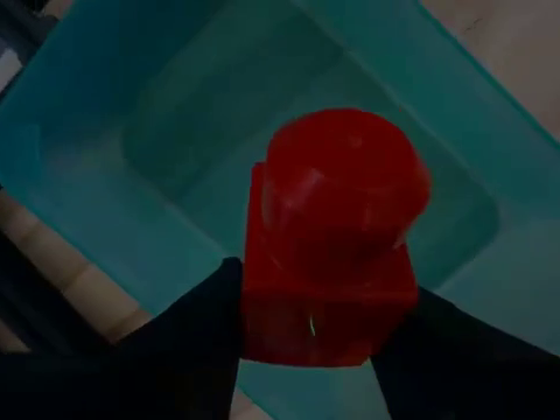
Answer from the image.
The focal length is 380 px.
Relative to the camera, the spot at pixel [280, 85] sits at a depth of 17 centimetres.
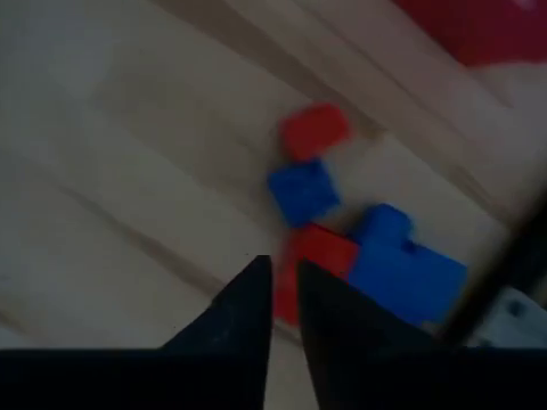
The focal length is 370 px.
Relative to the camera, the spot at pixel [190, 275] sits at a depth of 22 centimetres.
